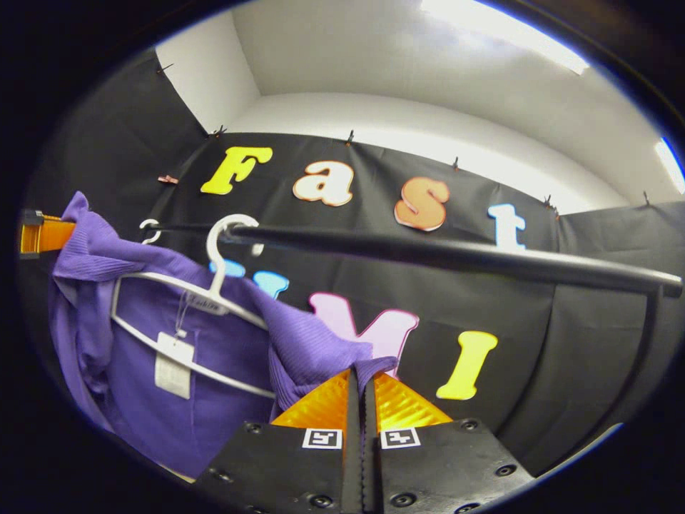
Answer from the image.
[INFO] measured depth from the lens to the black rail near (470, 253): 11.4 centimeters
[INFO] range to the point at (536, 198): 80.8 centimeters
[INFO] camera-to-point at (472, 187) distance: 81.7 centimeters
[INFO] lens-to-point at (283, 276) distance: 70.5 centimeters
